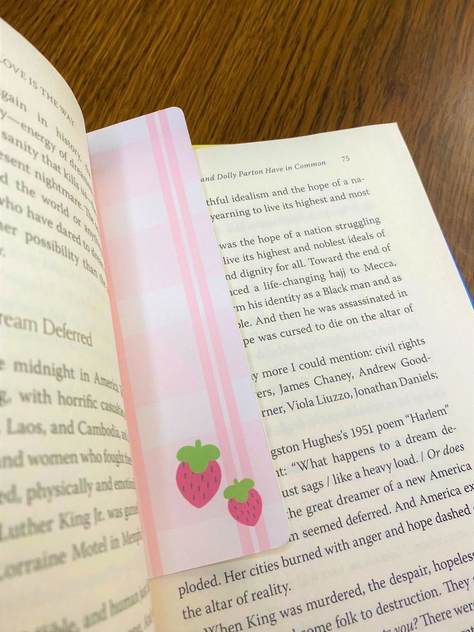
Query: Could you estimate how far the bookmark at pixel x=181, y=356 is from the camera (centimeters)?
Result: ~20.3 cm.
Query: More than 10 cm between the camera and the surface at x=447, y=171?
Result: Yes.
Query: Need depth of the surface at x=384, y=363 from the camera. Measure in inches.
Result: ~8.3 in.
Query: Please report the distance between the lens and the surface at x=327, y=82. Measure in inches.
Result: ~10.1 in.
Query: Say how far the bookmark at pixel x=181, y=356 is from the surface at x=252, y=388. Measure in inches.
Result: ~1.0 in.
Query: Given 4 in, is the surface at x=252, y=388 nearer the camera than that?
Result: No.
